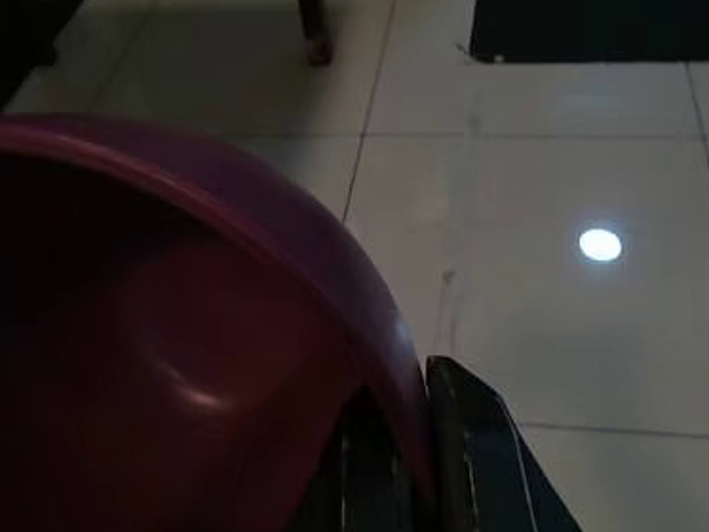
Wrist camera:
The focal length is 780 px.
> More than 110 inches between the camera and the spot at x=356, y=175? Answer yes or no.
no
> Depth ordering question: the spot at x=586, y=246 in front of the spot at x=478, y=470 relative to the camera? Answer yes or no.
no
> How far is the spot at x=708, y=213 to the spot at x=586, y=246, in inches?
7.3 inches
> Compared to the spot at x=31, y=382, how much farther from the lens is the spot at x=708, y=213, in inches?
39.3 inches
